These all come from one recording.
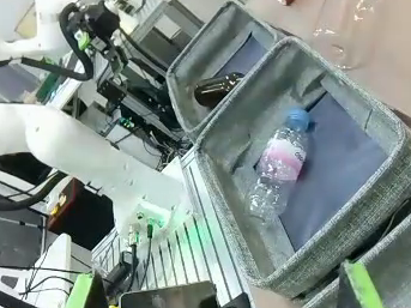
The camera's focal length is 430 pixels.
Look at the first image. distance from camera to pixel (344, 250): 40 cm
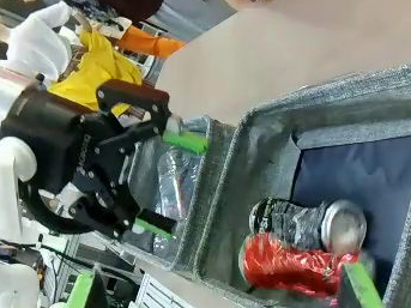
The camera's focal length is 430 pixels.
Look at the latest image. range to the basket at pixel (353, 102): 39 cm
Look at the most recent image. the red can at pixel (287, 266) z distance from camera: 40 cm
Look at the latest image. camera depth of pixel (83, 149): 37 cm
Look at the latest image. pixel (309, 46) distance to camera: 61 cm
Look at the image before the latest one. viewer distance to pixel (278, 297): 50 cm
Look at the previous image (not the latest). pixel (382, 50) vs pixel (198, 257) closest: pixel (382, 50)
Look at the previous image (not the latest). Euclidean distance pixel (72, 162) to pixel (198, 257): 33 cm
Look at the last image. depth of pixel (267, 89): 68 cm
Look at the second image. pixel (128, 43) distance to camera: 310 cm
